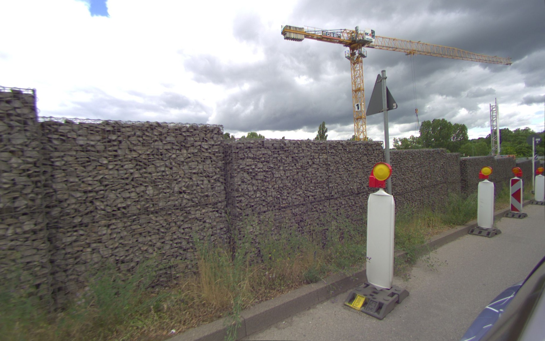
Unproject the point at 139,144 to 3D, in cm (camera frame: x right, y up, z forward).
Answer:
(-147, 25, 322)

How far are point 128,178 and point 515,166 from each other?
18760 mm

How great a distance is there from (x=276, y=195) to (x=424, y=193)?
5.29 meters

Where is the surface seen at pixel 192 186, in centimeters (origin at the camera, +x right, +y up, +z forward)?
(-97, -23, 360)

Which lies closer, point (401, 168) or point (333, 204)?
point (333, 204)

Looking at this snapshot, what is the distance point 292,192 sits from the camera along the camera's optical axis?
14.6 feet

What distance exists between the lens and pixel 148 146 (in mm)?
3292

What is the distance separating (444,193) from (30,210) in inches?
379

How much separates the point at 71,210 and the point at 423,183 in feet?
25.4

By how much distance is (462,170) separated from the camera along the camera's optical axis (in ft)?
33.6

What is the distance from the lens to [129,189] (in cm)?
315

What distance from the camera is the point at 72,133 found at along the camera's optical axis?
2.78 m

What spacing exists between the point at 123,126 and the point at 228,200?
5.21 feet

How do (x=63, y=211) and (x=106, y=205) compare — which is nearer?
(x=63, y=211)

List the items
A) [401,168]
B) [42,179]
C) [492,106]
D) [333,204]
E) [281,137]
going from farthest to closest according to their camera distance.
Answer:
[492,106] → [401,168] → [333,204] → [281,137] → [42,179]

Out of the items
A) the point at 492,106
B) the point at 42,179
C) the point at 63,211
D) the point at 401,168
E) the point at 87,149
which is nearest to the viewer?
the point at 42,179

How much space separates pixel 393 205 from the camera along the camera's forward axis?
644cm

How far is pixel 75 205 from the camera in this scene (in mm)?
2772

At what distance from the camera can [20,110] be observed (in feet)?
7.75

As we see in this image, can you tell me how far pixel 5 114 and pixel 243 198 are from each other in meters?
2.51

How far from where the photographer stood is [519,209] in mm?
8937

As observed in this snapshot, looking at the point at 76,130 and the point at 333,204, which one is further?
the point at 333,204

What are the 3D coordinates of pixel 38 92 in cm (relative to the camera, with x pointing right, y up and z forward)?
(-207, 65, 254)
